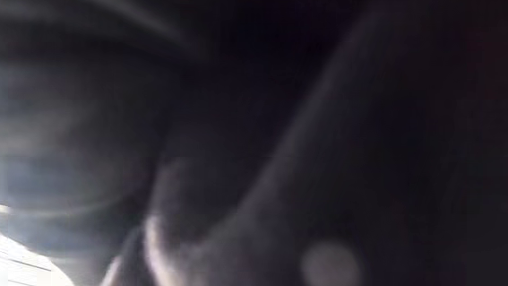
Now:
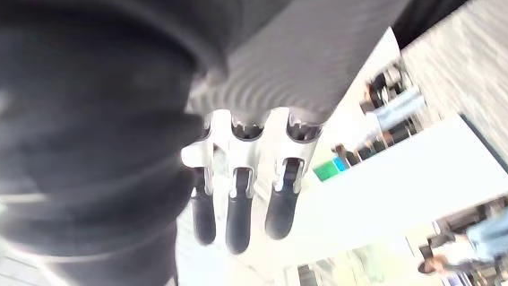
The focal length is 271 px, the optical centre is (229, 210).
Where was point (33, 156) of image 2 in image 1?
moved
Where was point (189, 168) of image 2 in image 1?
moved
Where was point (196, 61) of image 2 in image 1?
moved
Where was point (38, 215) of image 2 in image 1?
moved
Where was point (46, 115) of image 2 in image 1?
moved
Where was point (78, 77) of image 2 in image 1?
moved
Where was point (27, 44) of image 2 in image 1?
moved
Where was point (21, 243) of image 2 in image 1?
moved
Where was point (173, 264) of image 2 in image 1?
moved
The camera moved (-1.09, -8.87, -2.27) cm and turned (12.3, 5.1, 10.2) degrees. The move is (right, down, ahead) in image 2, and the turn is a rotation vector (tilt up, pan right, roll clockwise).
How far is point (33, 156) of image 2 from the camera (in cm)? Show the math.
Match in image 1: it moved, so can't triangulate
Depth ≈ 4.3 cm
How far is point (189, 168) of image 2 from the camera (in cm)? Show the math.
Match in image 1: it moved, so can't triangulate
Depth ≈ 8.7 cm
